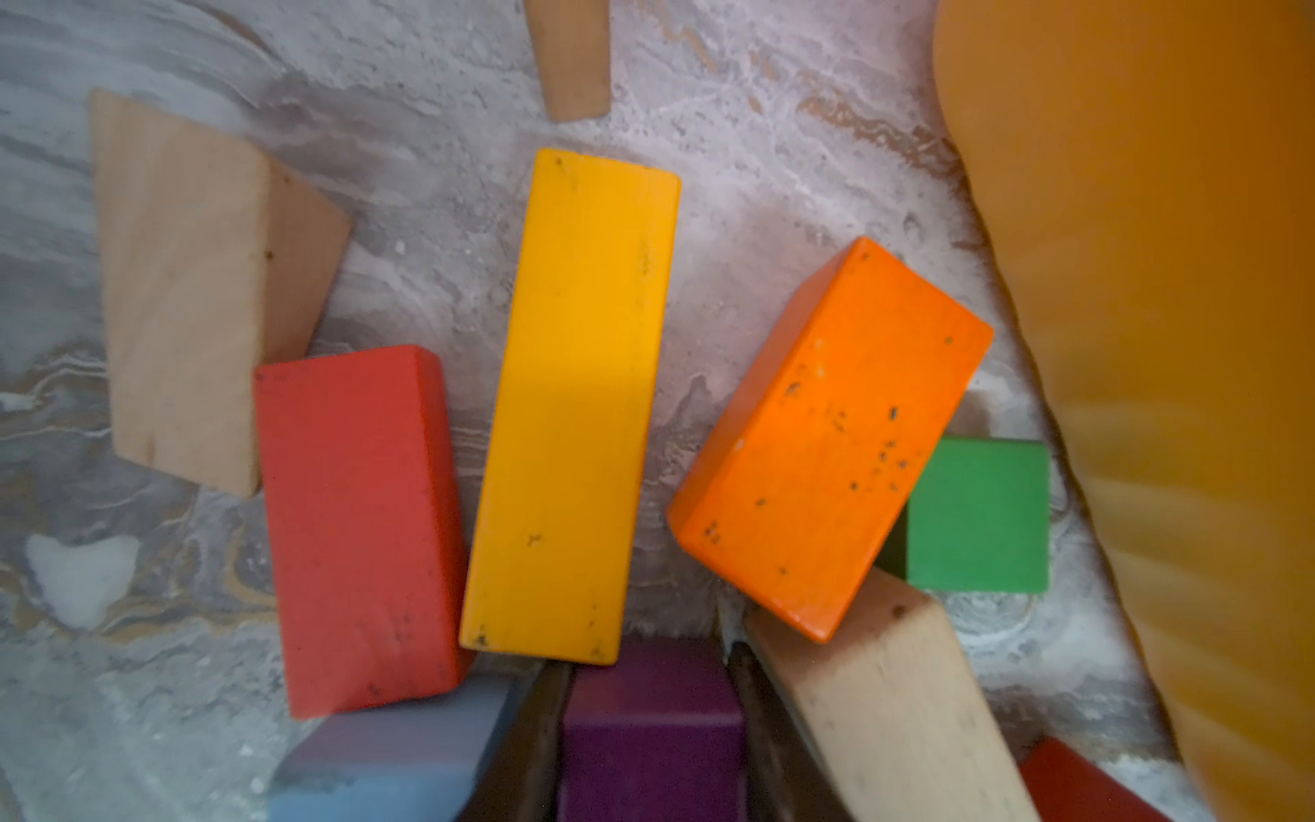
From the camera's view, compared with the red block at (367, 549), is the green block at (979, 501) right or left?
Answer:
right
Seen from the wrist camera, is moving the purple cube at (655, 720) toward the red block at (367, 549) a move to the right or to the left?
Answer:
left
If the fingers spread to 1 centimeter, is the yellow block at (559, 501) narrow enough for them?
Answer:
no
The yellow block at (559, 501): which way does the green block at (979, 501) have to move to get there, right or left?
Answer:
left
